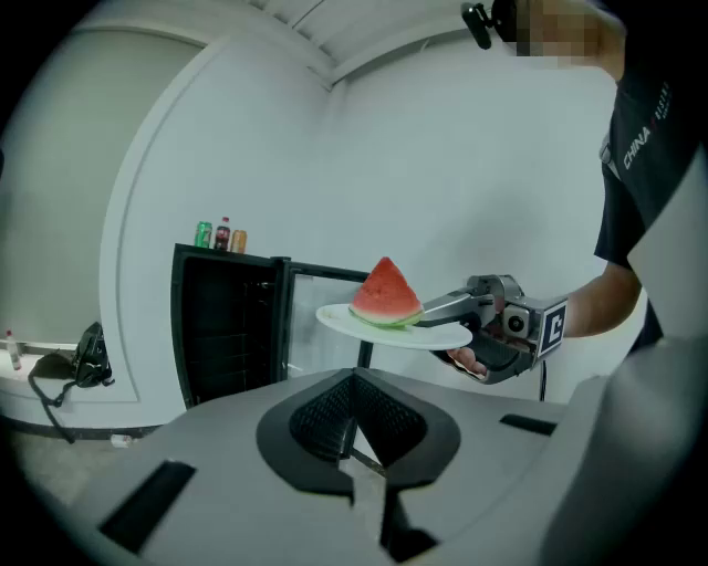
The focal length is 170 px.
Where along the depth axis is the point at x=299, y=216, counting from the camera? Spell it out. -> ninety-five centimetres
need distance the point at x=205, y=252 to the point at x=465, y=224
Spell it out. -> ninety-one centimetres
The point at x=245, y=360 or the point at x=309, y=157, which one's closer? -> the point at x=245, y=360
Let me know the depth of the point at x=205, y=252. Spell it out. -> forty-one centimetres
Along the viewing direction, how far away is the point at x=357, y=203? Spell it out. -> eighty-four centimetres
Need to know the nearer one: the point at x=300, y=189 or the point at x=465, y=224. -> the point at x=465, y=224
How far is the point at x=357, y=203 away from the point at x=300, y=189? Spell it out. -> forty-one centimetres
